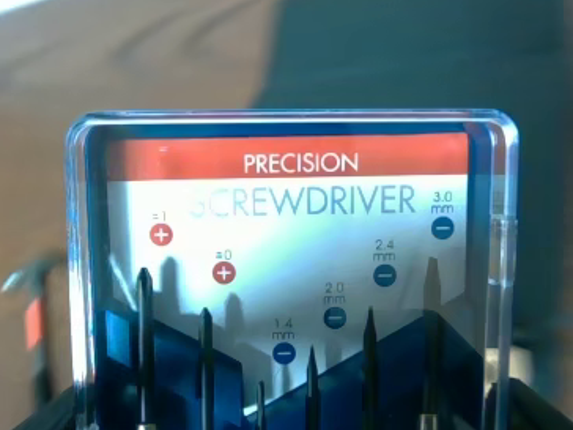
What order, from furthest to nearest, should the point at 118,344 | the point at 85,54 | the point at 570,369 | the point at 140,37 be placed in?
the point at 85,54 > the point at 140,37 > the point at 570,369 > the point at 118,344

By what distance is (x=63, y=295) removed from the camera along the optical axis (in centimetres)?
42.6

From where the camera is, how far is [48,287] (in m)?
0.435

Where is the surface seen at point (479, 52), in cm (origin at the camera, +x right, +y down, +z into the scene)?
(11.5, -9.7, 31.6)

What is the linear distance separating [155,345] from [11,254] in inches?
18.24

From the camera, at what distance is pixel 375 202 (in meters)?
0.080

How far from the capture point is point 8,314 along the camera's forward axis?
1.483 ft

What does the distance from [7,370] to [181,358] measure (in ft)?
1.438

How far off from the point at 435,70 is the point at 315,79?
3.22 inches

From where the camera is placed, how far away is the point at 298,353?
0.266 feet

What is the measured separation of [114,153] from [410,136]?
0.046 m

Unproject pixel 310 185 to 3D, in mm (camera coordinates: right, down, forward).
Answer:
(4, -4, 79)

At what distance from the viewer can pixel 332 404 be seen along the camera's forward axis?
0.082m

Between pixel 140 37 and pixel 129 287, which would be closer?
pixel 129 287

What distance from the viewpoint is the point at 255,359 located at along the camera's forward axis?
0.081 metres

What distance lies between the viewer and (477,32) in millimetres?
320

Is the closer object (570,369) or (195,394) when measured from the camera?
(195,394)

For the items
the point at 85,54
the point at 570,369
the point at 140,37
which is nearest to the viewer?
the point at 570,369

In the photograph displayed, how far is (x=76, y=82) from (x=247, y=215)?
1.572ft

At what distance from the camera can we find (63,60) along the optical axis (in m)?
0.514

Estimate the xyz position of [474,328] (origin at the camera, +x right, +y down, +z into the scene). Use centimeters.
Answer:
(2.9, 1.8, 8.0)

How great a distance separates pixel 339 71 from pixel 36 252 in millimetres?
313

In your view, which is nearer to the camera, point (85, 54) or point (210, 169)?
point (210, 169)
